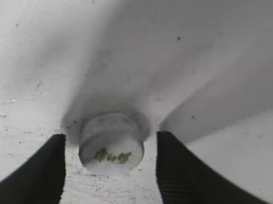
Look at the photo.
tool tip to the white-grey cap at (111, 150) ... 0.019 m
